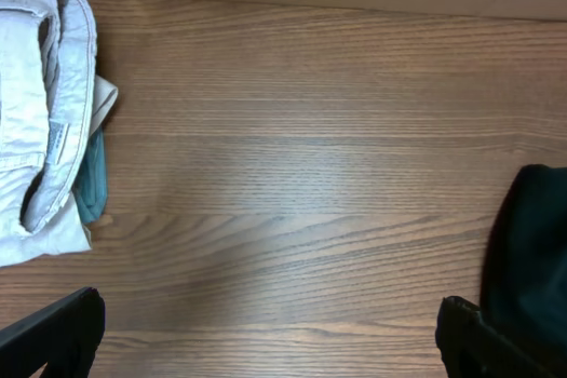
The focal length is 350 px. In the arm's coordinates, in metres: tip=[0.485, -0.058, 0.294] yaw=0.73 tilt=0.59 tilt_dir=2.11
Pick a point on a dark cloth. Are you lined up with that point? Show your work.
Dark cloth: at (549, 286)
Going straight down, the gripper lands at: (238, 246)
Error right in the image ≈ 0.342 m
Error up in the image ≈ -0.042 m
Image right, in the arm's axes = (cos(yaw), sin(yaw)) = (cos(0.73), sin(0.73)) = (0.745, 0.667)
Image up, in the arm's axes = (-sin(yaw), cos(yaw)) = (-0.667, 0.745)
Move = error right * image right + error up * image up = 0.342 * (0.745, 0.667) + (-0.042) * (-0.667, 0.745) = (0.283, 0.197) m
Target = tip + move = (0.485, -0.058) + (0.283, 0.197) = (0.768, 0.139) m
Distance to move = sqrt(0.283^2 + 0.197^2) = 0.345 m
Lined up (within 0.02 m)? 0.345 >= 0.02, so no
